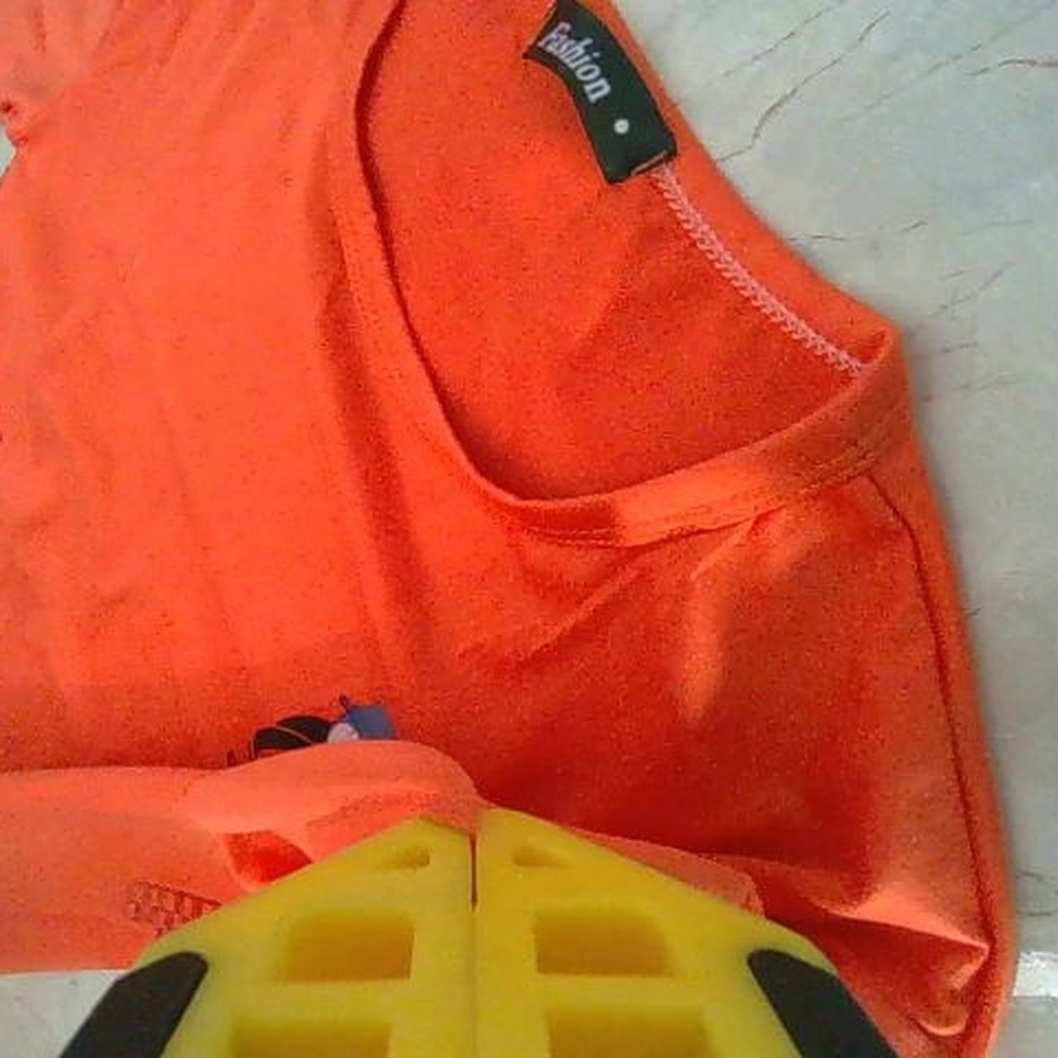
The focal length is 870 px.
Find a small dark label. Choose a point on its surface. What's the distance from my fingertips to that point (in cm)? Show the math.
Where the fingertips would meet: pixel (473, 858), depth ≈ 9.3 cm
Small dark label: pixel (624, 122), depth ≈ 17.7 cm
Forward = object depth − fingertip depth = 17.7 − 9.3 = 8.4 cm
Right of the fingertips ≈ 3.3 cm
Down from the fingertips ≈ -11.9 cm
Total distance = √(forward² + right² + down²) = √(8.4² + 3.3² + (-11.9)²) = 14.9 cm
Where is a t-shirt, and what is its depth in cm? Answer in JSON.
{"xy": [349, 413], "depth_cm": 23.8}
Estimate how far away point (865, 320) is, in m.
0.15
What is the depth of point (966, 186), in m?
0.15
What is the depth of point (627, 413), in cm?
18.7
